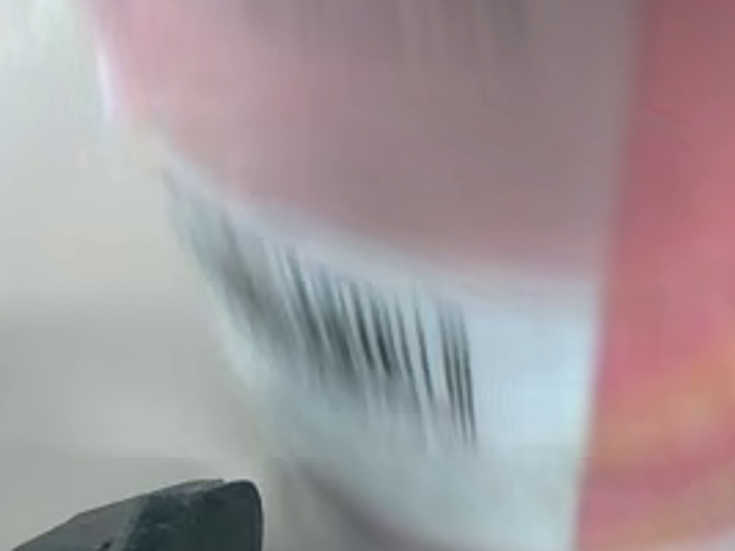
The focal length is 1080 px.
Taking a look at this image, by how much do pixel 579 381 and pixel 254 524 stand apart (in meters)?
0.036

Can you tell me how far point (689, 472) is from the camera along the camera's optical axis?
0.273 feet

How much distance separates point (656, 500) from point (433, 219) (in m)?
0.036

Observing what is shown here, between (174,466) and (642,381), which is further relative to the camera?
(174,466)

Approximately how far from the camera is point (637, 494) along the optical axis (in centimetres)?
8.4

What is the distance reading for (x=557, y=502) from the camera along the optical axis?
0.277ft

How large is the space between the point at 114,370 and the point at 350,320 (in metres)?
0.050

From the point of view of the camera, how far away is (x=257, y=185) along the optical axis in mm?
68

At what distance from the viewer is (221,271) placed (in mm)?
85

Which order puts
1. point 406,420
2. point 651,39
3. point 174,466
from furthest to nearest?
point 174,466
point 406,420
point 651,39

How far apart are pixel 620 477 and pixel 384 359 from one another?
0.022 m

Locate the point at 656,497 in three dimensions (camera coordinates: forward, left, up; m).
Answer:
(0.085, -0.024, -0.018)

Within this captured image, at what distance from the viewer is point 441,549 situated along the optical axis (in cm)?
9.5

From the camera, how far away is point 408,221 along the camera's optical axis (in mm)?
64

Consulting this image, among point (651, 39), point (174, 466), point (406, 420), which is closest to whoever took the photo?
point (651, 39)

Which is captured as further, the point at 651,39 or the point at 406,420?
the point at 406,420

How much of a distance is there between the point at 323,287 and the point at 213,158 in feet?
0.035

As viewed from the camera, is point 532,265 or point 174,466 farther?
point 174,466

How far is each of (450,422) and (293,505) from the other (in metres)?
0.033

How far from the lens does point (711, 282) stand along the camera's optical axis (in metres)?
0.062

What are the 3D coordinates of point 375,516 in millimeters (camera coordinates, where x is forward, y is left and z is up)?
(97, -1, -22)

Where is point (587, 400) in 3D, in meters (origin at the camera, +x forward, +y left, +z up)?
(0.072, -0.015, -0.009)

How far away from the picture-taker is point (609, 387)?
71mm
